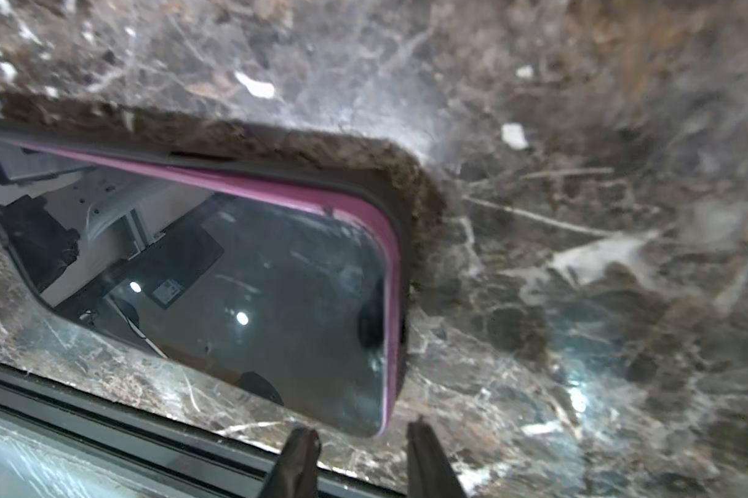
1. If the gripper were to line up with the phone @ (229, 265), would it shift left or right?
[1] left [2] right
[1] left
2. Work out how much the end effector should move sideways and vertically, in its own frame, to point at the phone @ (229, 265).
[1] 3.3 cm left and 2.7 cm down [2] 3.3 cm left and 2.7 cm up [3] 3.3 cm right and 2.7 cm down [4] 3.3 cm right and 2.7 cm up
[2] 3.3 cm left and 2.7 cm up
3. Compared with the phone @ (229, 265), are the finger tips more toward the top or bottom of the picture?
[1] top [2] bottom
[2] bottom
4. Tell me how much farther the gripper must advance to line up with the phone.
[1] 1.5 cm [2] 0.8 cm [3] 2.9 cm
[3] 2.9 cm
